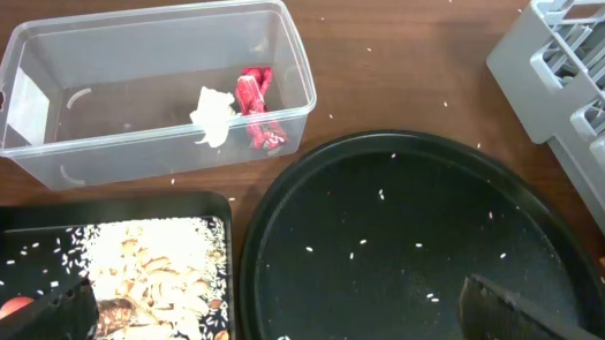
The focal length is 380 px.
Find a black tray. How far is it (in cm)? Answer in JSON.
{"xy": [357, 314], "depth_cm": 36.4}
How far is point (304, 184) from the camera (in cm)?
43.3
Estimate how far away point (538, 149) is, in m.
0.481
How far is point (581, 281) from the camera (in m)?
0.383
